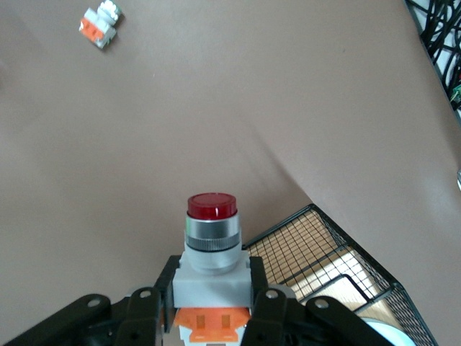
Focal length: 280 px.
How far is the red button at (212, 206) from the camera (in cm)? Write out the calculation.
True size: about 2.2 cm
Edge pixels: (188, 206), (235, 206)
Apparent size = 235 - 188 = 47 px
Distance = focal length * true size / apparent size = 280 * 2.2 / 47 = 13.1 cm
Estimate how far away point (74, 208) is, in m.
0.489
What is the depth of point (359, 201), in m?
0.513
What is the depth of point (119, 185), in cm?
48.4
